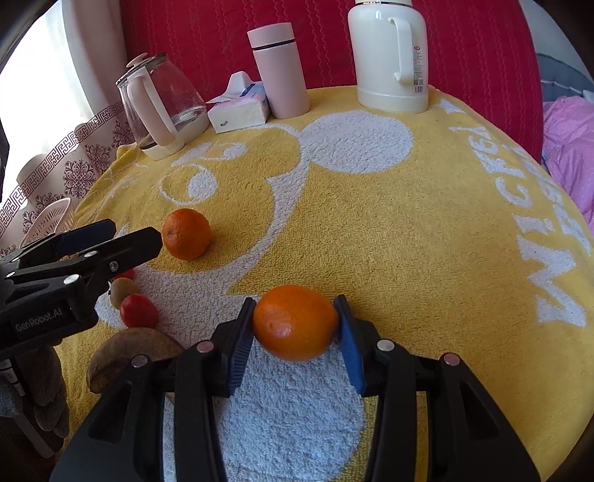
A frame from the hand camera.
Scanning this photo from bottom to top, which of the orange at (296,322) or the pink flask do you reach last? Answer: The pink flask
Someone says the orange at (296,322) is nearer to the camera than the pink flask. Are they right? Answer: Yes
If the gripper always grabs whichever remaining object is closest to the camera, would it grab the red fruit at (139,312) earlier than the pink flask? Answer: Yes
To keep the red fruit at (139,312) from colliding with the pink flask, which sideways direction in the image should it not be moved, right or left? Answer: Right
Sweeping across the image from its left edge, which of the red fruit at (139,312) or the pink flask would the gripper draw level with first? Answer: The red fruit
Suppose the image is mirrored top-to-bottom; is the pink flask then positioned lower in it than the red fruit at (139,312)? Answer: Yes
